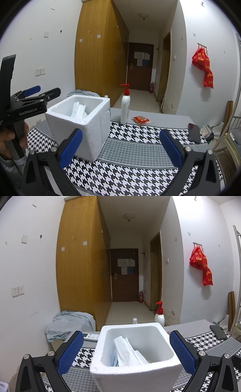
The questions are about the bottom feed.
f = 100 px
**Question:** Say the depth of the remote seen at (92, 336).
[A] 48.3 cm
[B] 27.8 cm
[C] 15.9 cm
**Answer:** A

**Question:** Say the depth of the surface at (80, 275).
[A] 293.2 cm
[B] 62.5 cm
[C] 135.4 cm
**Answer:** C

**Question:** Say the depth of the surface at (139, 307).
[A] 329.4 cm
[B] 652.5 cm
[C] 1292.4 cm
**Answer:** A

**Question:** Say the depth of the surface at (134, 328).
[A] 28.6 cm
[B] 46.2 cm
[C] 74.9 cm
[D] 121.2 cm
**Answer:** A

